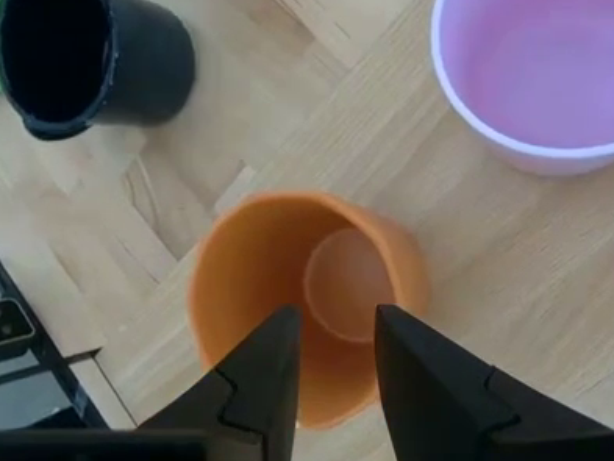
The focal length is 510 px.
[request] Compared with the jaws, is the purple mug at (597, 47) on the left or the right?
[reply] From what I can see, right.
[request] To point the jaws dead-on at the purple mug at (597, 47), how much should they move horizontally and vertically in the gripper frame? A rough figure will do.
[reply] In the gripper's frame, pointing the fingers straight at the purple mug at (597, 47) calls for a shift of 119 mm to the right and 57 mm up.
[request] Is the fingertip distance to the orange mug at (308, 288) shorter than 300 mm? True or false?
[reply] true
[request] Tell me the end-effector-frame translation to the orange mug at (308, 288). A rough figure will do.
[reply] Go 5 mm to the left, 65 mm down and 149 mm forward.
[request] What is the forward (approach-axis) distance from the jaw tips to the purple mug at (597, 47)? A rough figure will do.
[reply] Roughly 136 mm ahead of the tips.
